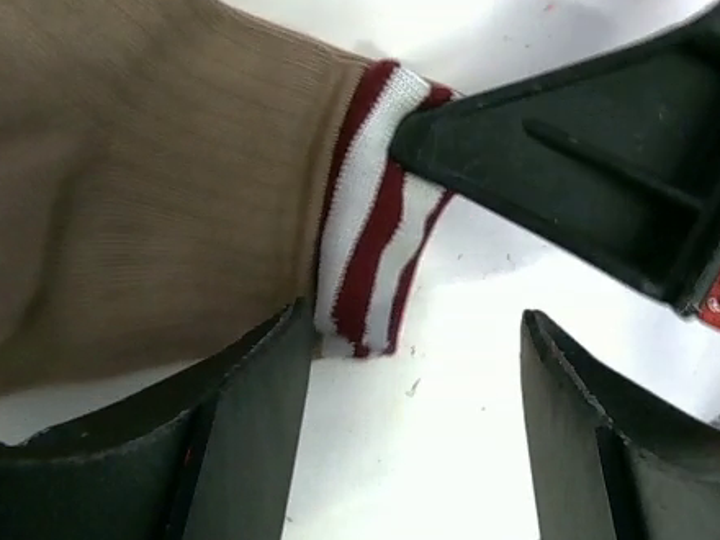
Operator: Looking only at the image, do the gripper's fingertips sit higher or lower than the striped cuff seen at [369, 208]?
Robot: Lower.
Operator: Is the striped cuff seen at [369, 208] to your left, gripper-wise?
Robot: Yes.
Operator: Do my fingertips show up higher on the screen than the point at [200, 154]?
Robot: No.
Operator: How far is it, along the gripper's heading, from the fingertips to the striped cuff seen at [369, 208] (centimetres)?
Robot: Approximately 3.4 centimetres.
